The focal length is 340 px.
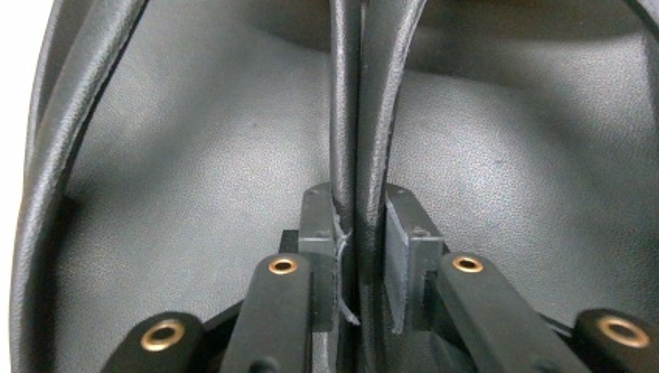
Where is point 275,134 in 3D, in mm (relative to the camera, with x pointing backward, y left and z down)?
(-135, 21, -21)

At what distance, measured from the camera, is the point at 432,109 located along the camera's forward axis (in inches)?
5.45

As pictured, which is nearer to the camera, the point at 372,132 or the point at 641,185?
the point at 372,132

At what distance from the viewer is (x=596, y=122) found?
0.425ft

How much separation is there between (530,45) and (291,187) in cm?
11.2

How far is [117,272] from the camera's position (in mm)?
124

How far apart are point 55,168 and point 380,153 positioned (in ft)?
0.295

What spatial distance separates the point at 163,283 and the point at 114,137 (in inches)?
2.41

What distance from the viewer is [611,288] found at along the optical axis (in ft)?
0.374

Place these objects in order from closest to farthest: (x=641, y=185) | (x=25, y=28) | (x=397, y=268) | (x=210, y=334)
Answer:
1. (x=210, y=334)
2. (x=397, y=268)
3. (x=641, y=185)
4. (x=25, y=28)

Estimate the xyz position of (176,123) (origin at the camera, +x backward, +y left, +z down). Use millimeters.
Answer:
(-137, 62, -25)

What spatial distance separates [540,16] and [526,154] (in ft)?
0.186

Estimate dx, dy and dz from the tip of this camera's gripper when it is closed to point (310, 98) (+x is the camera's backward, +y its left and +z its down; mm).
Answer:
(-22, 16, -41)

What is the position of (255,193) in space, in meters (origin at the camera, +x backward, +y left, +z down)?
(-0.130, 0.028, 0.003)

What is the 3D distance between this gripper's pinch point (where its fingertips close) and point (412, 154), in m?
0.038

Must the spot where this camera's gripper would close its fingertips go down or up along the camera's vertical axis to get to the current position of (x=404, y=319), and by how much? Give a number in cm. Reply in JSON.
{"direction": "down", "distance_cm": 2.5}

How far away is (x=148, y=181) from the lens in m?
0.133

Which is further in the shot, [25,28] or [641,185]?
[25,28]

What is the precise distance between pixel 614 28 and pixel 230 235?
166mm

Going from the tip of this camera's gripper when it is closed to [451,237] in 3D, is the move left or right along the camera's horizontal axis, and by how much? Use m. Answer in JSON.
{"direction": "right", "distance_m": 0.036}

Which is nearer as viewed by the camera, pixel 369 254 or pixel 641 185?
pixel 369 254

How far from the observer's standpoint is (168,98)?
0.137m

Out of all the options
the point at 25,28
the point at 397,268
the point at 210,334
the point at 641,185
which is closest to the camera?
the point at 210,334

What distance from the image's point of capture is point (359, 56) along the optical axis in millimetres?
99

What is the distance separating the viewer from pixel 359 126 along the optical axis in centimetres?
9.8

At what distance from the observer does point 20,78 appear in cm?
22.3
